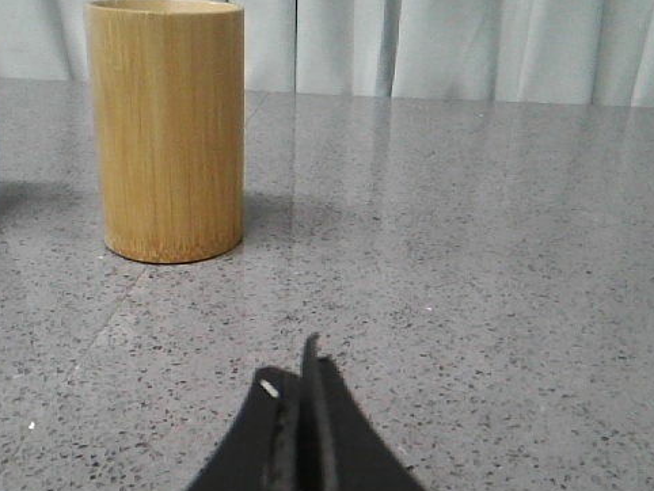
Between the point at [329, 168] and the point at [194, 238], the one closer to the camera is the point at [194, 238].
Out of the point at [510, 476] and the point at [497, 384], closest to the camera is the point at [510, 476].
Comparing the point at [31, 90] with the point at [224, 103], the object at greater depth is the point at [31, 90].
